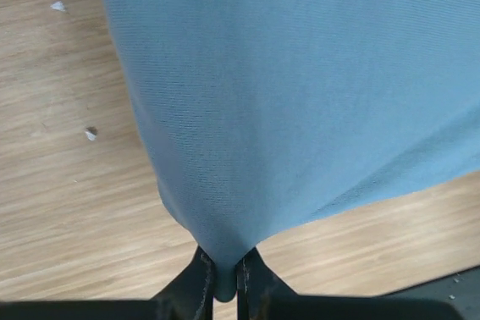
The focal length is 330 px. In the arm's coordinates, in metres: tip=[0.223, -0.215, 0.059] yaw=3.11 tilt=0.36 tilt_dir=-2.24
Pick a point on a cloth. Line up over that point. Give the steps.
Cloth: pixel (288, 112)
Where the gripper would land: (210, 184)
Gap right in the picture ≈ 0.037 m
Gap up in the picture ≈ 0.046 m
Picture right, in the arm's axes = (cos(yaw), sin(yaw)) = (cos(3.11), sin(3.11)) = (-1.000, 0.032)
Picture up, in the arm's axes = (-sin(yaw), cos(yaw)) = (-0.032, -1.000)
Move = gap right × picture right + gap up × picture up = 0.037 × (-1.000, 0.032) + 0.046 × (-0.032, -1.000) = (-0.038, -0.045) m
New position = tip + move = (0.223, -0.215) + (-0.038, -0.045) = (0.185, -0.260) m
Distance to move = √((-0.038)² + (-0.045)²) = 0.059 m
Lined up before the move (within 0.02 m)? 0.059 ≥ 0.02, so no
